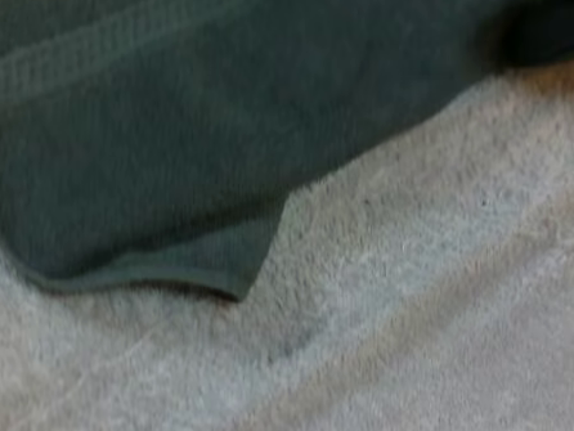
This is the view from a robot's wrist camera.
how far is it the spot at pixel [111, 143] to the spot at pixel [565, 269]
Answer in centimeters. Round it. 23 centimetres
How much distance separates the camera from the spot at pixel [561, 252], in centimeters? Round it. 40 centimetres
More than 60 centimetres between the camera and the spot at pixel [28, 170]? No
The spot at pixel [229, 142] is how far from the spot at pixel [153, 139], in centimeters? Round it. 3 centimetres
